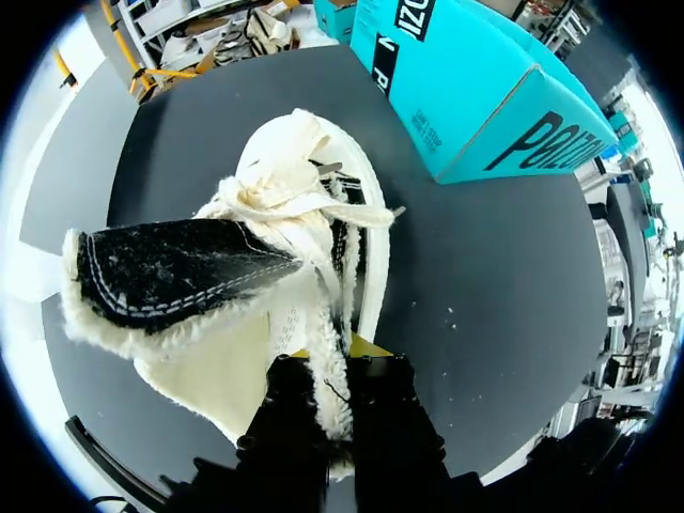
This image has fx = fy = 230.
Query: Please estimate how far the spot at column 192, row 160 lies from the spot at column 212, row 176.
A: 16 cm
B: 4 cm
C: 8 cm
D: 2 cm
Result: B
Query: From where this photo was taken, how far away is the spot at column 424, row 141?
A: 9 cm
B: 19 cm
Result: B
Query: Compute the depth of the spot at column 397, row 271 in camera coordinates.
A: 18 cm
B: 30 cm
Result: A
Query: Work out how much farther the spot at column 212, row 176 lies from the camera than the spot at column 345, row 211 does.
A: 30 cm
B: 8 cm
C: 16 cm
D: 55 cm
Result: B
